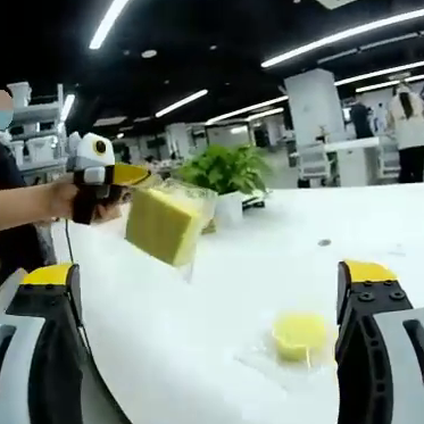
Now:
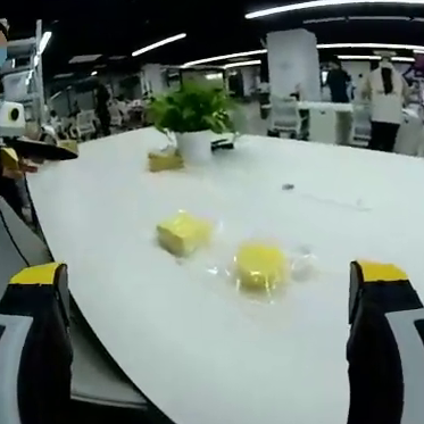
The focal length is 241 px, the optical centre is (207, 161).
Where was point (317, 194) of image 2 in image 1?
[355, 247]
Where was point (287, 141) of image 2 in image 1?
[317, 191]
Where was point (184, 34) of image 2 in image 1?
[206, 91]
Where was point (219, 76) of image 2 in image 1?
[244, 129]
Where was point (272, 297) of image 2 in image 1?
[312, 367]
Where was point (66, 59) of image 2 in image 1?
[90, 123]
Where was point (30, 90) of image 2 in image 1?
[56, 155]
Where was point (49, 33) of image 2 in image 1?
[72, 97]
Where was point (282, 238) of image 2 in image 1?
[322, 302]
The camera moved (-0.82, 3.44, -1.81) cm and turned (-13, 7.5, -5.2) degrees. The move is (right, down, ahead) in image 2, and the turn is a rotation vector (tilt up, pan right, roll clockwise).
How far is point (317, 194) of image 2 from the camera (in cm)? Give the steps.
Match in image 1: (355, 247)
Lens distortion: too large to triangulate
Depth ~ 59.7 cm
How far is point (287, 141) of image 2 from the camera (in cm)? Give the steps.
Match in image 1: (317, 191)
Lens distortion: too large to triangulate
Depth ~ 120.7 cm
